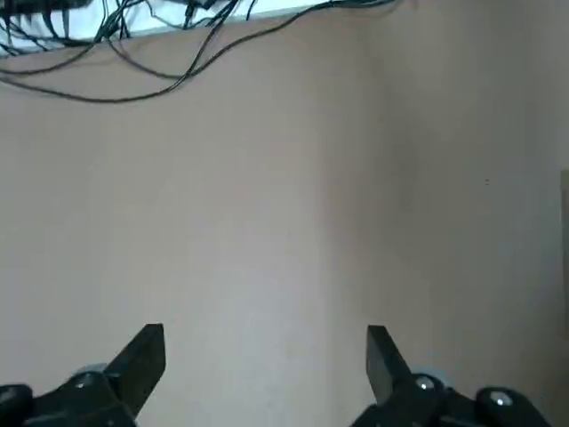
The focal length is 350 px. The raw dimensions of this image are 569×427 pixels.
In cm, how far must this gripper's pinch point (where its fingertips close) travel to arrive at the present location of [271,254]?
36.7

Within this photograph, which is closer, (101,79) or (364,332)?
(364,332)

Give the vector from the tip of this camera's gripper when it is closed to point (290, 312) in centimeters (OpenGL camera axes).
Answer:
(1.5, -9.0, -36.0)

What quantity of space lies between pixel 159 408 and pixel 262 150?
16.81 inches

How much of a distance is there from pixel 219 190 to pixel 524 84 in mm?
480

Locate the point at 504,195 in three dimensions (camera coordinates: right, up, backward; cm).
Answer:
(31.7, 3.4, -49.7)

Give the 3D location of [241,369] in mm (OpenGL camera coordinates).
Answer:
(-67, -228, -518)

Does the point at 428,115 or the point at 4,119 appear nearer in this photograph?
the point at 428,115

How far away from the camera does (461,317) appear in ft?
1.618

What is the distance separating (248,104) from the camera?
0.539 meters

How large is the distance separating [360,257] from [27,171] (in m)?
0.559

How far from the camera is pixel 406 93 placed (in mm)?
517

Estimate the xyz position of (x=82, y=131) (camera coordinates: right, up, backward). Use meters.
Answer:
(-0.335, 0.143, -0.562)

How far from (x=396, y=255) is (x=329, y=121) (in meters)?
0.226

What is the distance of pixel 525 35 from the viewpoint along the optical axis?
506mm

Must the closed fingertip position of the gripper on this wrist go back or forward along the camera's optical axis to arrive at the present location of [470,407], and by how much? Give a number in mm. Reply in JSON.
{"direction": "back", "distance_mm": 63}

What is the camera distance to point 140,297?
1.764 feet

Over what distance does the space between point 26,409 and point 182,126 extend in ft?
1.655

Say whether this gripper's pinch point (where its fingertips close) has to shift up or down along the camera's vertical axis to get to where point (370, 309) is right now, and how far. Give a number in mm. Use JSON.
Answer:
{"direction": "down", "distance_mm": 82}

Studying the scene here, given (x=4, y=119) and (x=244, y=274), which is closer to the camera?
(x=244, y=274)

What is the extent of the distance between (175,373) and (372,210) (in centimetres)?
38.8

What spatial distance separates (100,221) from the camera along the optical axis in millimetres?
550

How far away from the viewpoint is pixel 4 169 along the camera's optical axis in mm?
570

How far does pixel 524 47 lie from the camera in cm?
50.5

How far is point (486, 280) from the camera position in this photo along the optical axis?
49.3cm
